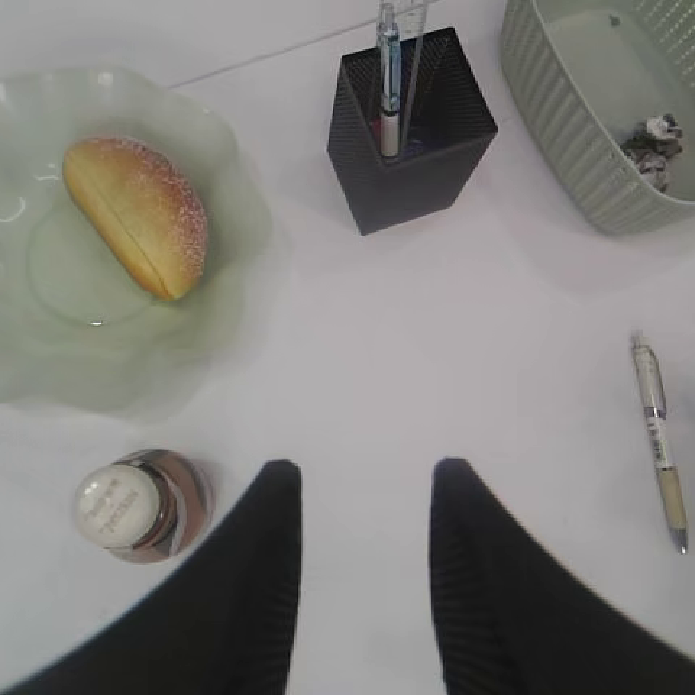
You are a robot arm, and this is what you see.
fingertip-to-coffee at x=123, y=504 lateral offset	Left by 4 in
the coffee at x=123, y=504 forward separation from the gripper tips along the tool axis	5 in
